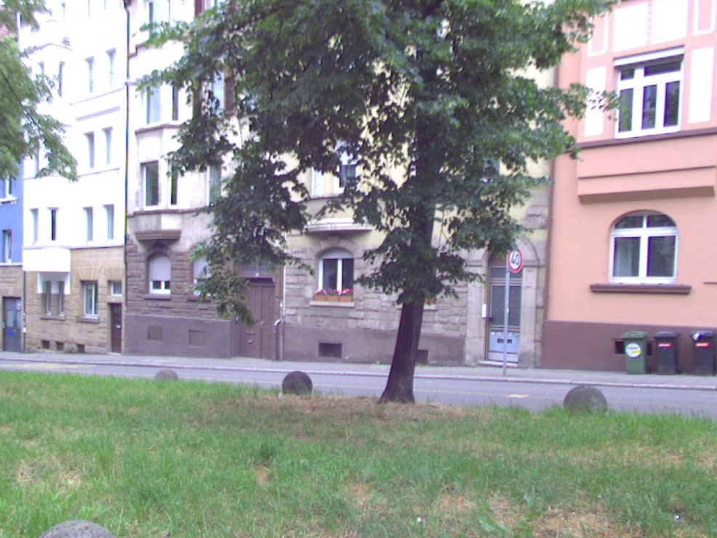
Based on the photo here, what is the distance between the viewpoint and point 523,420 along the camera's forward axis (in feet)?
24.6

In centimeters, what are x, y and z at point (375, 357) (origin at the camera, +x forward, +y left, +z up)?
(2158, -46, -256)

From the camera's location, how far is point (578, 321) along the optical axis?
18088 millimetres

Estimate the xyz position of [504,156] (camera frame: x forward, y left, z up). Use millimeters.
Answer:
(8088, -1551, 1158)

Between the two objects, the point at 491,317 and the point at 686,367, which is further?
the point at 491,317

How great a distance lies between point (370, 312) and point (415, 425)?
14611 mm

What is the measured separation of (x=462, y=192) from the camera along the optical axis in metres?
7.51

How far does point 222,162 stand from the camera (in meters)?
8.23

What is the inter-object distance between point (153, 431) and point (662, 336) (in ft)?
41.4

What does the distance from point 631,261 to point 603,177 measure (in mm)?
2057

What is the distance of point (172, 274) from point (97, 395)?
17486 millimetres

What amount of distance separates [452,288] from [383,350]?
13.6 m

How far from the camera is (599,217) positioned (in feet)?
58.9

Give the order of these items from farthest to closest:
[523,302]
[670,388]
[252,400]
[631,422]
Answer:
1. [523,302]
2. [670,388]
3. [252,400]
4. [631,422]

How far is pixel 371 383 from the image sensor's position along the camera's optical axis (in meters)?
16.7

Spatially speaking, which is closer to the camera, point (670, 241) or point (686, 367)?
point (686, 367)

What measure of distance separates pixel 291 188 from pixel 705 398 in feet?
27.3

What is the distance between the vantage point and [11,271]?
35145 mm

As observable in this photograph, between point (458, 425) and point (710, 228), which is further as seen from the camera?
point (710, 228)

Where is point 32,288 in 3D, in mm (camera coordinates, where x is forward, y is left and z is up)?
(33952, 15951, -884)

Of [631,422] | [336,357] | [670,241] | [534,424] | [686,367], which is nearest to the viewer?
[631,422]

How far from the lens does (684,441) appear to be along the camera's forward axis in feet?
20.7

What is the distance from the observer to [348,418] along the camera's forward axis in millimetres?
8086
